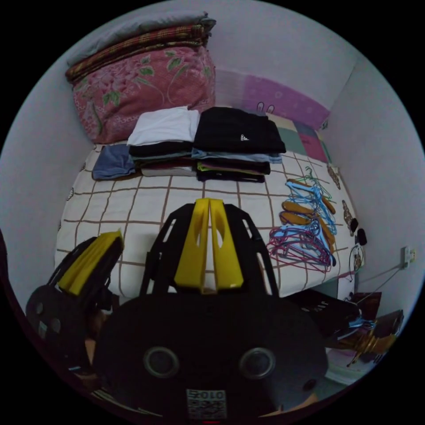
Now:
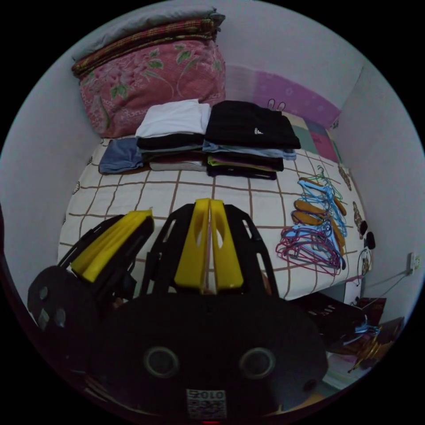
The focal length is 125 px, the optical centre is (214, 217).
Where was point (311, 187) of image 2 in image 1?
[298, 188]
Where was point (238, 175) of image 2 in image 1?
[227, 179]
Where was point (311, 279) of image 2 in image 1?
[302, 277]
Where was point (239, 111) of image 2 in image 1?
[227, 118]
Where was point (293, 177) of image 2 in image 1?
[281, 179]
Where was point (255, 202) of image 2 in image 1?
[244, 204]
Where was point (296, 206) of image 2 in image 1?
[284, 207]
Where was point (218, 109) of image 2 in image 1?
[207, 116]
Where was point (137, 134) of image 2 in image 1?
[129, 142]
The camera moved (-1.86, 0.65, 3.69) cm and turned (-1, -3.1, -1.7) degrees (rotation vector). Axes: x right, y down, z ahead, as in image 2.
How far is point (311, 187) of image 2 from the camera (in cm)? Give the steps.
Match in image 1: (298, 188)
Lens distortion: too large to triangulate
Depth by eye ≈ 88.9 cm
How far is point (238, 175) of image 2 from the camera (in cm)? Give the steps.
Match in image 1: (227, 179)
Lens distortion: small
With the camera's turn undone = (227, 179) rotated by (1, 3.1, 1.7) degrees = (235, 177)
Shift in x = 235 - 238 = -3 px, too small to triangulate
Depth by eye ≈ 87.1 cm
